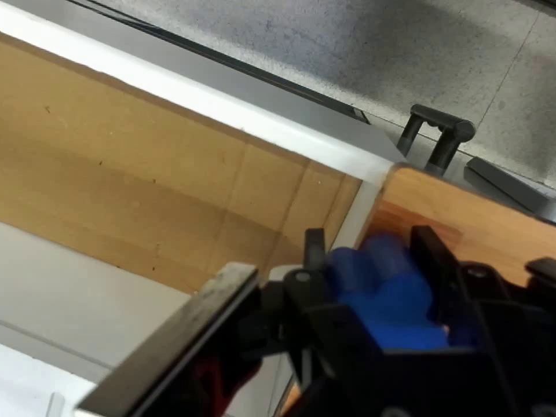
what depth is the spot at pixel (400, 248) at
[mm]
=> Estimated at 149 millimetres.
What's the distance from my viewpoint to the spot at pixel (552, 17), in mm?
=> Roughly 662 millimetres.
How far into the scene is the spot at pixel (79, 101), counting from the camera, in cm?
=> About 28 centimetres from the camera.
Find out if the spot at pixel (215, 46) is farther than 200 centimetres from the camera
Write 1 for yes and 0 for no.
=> 0
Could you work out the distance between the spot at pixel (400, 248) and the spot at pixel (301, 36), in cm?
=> That's roughly 68 centimetres.
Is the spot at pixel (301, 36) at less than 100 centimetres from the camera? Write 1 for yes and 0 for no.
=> 1
